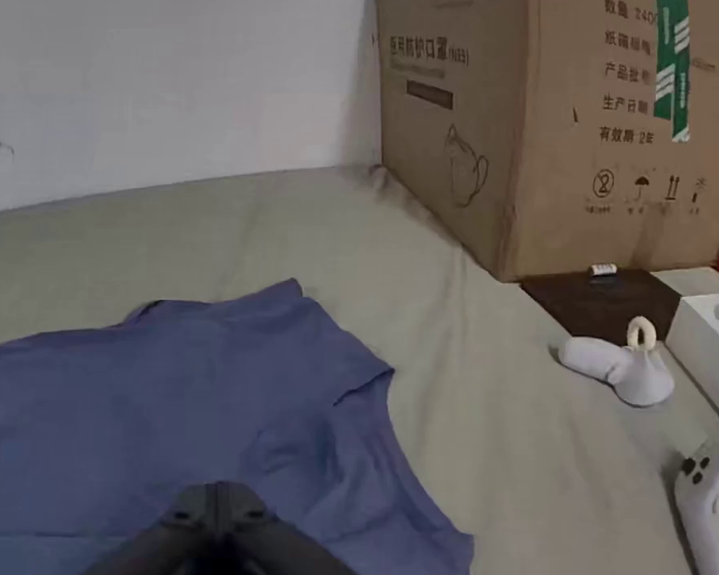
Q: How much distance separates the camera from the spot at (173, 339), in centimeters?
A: 47.0 cm
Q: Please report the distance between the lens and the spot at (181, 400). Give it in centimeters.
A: 39.4 cm
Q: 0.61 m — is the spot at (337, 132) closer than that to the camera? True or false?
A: False
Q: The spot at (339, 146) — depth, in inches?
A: 43.3 in
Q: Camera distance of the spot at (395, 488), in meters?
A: 0.334 m
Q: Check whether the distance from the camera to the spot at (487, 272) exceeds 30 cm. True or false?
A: True
